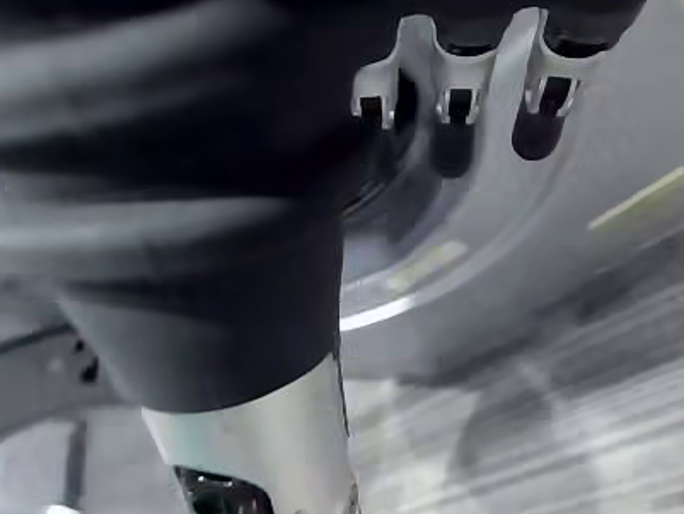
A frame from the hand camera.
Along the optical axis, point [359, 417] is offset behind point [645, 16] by 54.3 centimetres.
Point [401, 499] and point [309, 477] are 74.6 centimetres apart.
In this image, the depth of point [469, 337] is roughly 63.9 centimetres.
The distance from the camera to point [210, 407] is 7.3 centimetres.
